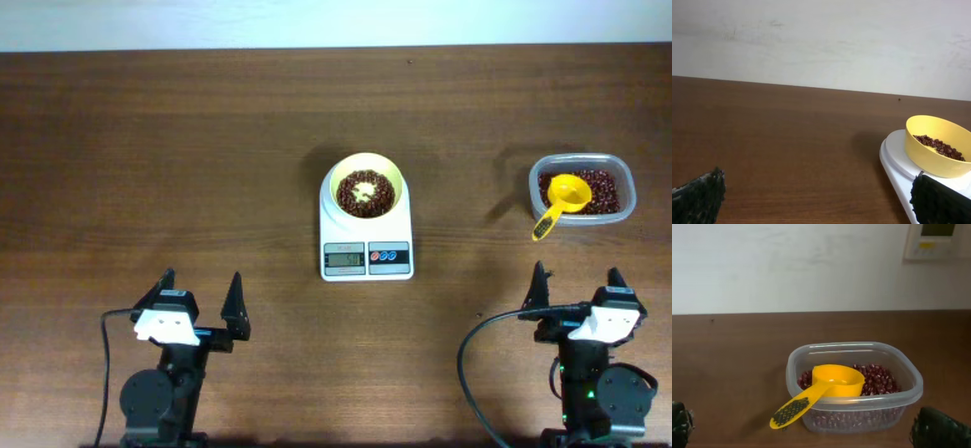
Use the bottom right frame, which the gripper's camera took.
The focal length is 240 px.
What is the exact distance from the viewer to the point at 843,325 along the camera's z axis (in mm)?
573

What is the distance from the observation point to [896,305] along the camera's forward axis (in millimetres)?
670

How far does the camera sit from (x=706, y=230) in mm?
501

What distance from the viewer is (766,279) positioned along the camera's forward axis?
57.6 centimetres

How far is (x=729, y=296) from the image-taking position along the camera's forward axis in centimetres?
58.1

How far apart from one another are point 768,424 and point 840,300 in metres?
0.406

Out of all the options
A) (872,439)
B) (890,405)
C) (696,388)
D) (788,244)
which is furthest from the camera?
(788,244)

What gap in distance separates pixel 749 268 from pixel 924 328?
1.450 feet

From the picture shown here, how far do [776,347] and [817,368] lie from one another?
176 mm

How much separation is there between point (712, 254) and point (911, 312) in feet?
1.747

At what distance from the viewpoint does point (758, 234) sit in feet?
1.714

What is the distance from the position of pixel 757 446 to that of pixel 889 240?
527mm

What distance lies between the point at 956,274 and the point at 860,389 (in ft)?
1.737

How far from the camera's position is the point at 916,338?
538mm

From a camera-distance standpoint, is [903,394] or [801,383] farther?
[801,383]

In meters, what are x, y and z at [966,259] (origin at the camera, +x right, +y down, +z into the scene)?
(0.373, -0.198, 0.636)

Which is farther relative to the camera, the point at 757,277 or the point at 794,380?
the point at 757,277

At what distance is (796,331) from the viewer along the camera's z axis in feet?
1.762

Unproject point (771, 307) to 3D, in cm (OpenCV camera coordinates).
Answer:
(-13.1, -7.3, 61.3)

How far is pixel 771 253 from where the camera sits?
1.798 feet

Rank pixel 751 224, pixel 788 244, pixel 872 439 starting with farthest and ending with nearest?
pixel 788 244, pixel 751 224, pixel 872 439

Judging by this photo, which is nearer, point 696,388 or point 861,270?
point 696,388

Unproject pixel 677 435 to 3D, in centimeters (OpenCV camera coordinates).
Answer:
(-5.3, 3.7, 8.5)
